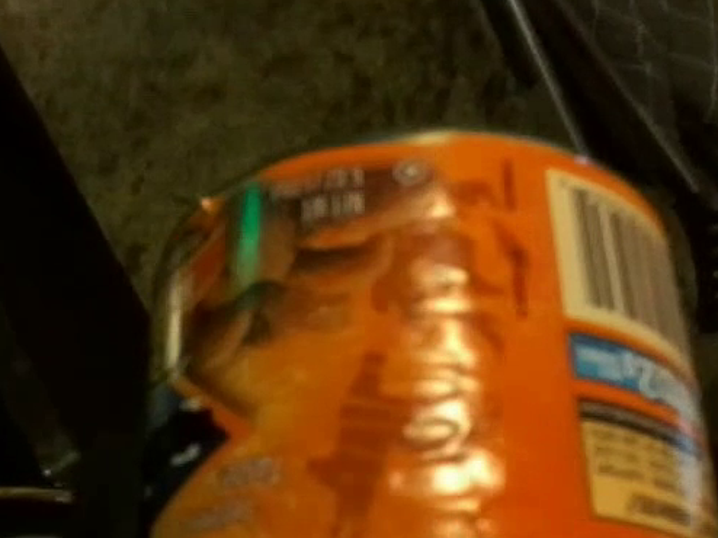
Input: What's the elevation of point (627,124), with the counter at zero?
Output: Relative to the counter, the height of point (627,124) is 24 mm.
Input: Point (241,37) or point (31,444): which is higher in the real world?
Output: Of point (241,37) and point (31,444), point (31,444) is higher.
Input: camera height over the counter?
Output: The lens's height over the counter is 317 mm.
